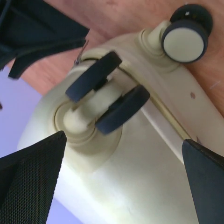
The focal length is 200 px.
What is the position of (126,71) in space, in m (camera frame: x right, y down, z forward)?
(0.016, -0.045, 0.223)

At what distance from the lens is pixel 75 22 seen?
0.228 metres

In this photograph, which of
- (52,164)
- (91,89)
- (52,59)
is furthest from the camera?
(52,59)

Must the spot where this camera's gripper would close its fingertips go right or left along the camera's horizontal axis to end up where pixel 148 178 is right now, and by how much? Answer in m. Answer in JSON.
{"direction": "right", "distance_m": 0.031}

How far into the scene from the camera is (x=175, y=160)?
0.225 m

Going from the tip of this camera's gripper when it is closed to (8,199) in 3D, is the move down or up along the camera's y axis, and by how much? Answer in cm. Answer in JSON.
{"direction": "down", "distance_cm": 1.7}

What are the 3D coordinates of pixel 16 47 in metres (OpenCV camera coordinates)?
(-0.099, -0.067, 0.215)

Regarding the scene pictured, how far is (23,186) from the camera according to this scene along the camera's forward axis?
3.99 inches

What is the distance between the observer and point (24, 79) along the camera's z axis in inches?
30.70

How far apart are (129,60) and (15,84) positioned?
667 mm

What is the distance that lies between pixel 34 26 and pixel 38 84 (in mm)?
540

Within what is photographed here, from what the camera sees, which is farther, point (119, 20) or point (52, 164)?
point (119, 20)

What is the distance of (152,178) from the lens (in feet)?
0.719

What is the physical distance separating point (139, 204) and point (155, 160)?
5.3 cm

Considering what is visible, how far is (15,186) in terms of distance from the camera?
3.65 inches

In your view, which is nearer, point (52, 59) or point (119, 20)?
point (119, 20)

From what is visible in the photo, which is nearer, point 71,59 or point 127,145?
point 127,145

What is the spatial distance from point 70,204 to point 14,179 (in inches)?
7.50

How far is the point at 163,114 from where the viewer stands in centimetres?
22.2

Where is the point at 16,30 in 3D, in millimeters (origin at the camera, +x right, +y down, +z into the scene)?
(-98, -84, 212)

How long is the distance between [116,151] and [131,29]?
21.2 cm

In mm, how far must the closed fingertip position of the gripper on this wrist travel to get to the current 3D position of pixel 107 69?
55

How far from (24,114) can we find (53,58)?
0.937 ft

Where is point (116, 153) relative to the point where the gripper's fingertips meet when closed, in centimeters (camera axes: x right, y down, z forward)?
(-0.4, 2.3, 6.1)

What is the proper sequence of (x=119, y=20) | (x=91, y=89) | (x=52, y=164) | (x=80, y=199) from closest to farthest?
(x=52, y=164) → (x=91, y=89) → (x=80, y=199) → (x=119, y=20)

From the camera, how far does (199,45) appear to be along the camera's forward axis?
0.225 metres

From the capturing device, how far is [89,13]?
364 millimetres
